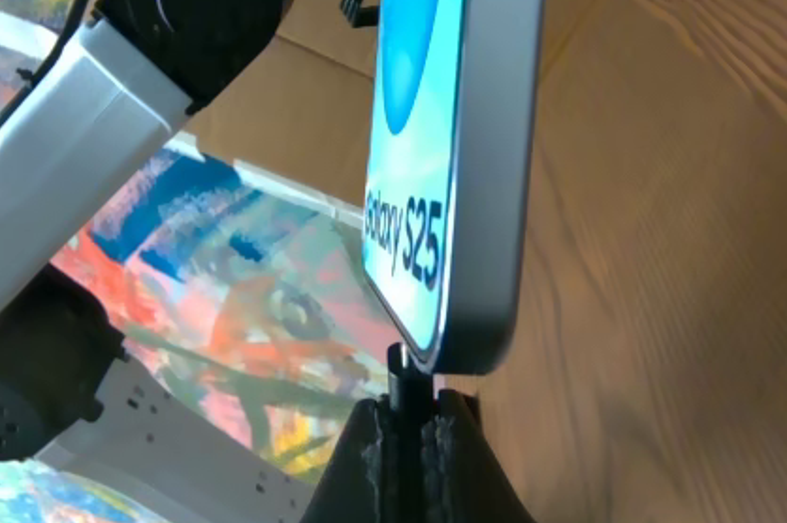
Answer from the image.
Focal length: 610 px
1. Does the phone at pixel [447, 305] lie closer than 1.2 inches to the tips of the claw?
no
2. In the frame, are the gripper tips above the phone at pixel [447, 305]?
no
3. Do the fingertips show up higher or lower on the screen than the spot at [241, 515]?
higher
